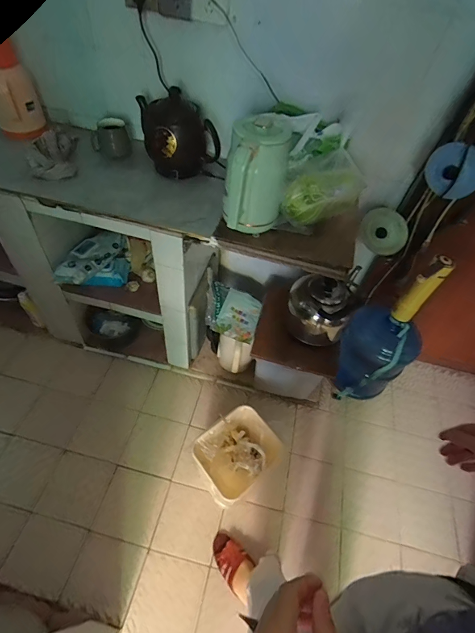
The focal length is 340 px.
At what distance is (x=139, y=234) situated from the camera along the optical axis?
0.943 meters

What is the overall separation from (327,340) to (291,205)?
53.9 centimetres

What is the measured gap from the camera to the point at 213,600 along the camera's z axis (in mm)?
1029

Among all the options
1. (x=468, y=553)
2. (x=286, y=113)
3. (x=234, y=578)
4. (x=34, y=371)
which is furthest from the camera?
(x=34, y=371)

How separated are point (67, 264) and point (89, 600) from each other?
998 millimetres

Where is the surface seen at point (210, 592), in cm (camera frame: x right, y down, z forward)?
(-8.0, 81.2, 104.1)

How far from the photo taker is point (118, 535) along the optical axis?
1108 millimetres

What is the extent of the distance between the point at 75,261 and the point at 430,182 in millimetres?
1111

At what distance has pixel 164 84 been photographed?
0.974 meters

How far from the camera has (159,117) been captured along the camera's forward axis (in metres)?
0.927

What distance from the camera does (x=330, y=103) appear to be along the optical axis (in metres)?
1.180

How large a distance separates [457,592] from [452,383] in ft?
4.503

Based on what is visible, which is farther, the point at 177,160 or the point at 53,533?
the point at 53,533

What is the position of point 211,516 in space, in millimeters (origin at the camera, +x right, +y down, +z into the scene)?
(-84, 662, 1166)

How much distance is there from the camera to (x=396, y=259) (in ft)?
3.763

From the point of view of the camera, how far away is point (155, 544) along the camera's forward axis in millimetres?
1103

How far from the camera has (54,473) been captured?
1.207 metres

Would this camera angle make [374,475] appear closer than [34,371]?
Yes

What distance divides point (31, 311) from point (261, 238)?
1073mm

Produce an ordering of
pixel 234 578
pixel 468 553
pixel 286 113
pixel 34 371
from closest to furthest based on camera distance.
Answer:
pixel 286 113 → pixel 234 578 → pixel 468 553 → pixel 34 371

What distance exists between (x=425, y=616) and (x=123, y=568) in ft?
3.326

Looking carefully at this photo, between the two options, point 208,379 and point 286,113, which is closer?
point 286,113

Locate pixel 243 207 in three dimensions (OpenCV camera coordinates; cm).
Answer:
(1.4, -26.8, 83.2)
